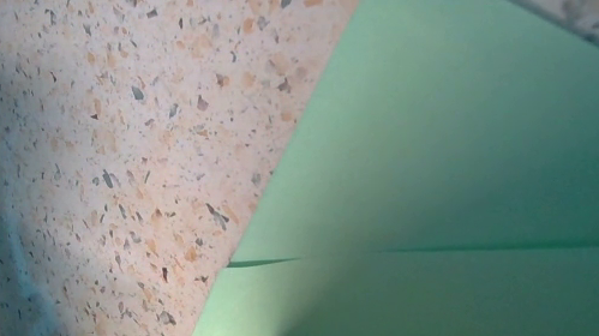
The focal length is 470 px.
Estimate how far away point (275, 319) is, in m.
0.092
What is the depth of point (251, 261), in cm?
9.3
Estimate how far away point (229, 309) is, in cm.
10.0
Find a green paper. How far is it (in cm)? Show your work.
Position in the image: (466, 125)
Edges: (309, 101), (596, 244)
Apparent size = √((596 - 309)² + (244 - 101)²) = 321 px
Actual size ≈ 4.4 cm
Distance = focal length · actual size / apparent size = 470 · 4.4 / 321 = 6.4 cm
